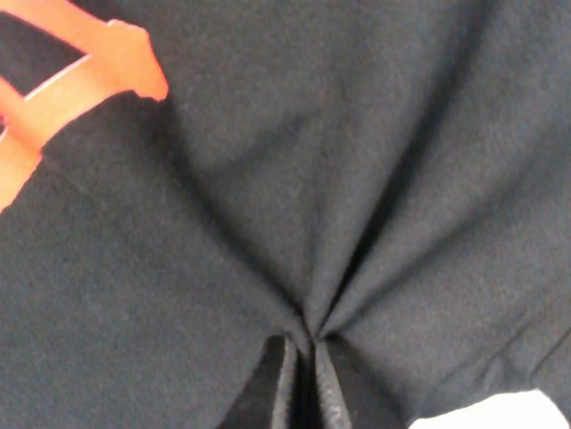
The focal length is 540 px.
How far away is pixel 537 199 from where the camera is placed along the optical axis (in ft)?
0.362

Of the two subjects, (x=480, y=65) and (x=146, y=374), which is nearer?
(x=480, y=65)

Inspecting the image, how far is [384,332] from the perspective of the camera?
0.375 feet

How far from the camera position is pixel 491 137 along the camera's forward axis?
0.335ft

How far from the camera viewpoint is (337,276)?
11.2cm

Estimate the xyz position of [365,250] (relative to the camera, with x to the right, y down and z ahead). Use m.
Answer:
(0.017, 0.007, 0.111)

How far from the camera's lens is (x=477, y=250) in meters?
0.112

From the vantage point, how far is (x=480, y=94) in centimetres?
10.2

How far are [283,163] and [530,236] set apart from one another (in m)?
0.053

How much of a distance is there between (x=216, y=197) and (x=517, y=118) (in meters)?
0.059

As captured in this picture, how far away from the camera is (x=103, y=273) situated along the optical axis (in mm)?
115

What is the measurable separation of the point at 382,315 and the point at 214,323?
3.7 cm

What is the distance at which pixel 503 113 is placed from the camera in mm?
101

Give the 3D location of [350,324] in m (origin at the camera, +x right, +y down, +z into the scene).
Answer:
(0.014, 0.022, 0.114)

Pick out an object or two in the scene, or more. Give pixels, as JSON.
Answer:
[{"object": "shirt", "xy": [357, 179]}, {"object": "red printed stroke", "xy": [81, 80]}]

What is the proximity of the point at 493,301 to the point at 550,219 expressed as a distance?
0.020 m
